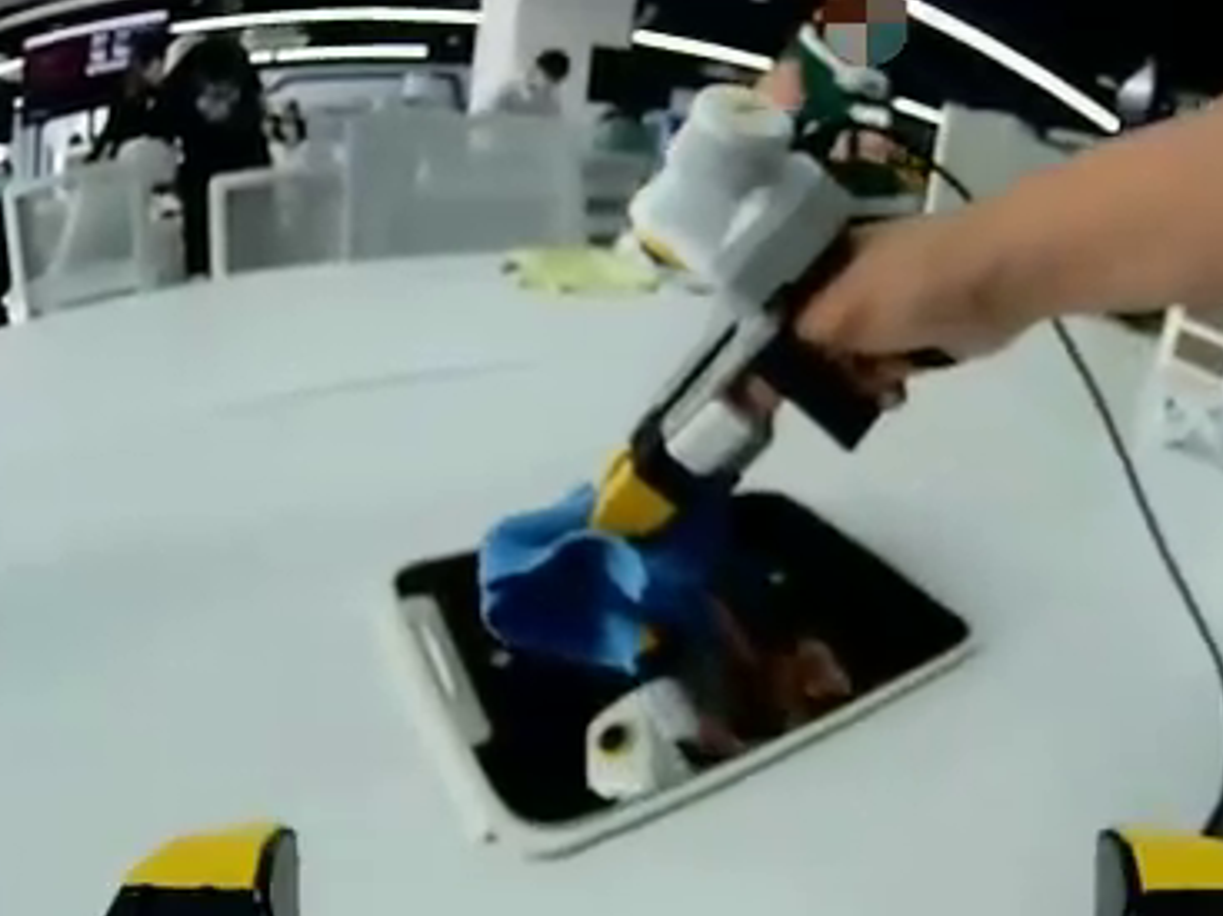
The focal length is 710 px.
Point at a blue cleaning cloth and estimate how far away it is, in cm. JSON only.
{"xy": [568, 591], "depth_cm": 30.2}
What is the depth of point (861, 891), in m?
0.20
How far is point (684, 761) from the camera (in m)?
0.24
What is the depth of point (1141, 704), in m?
0.28
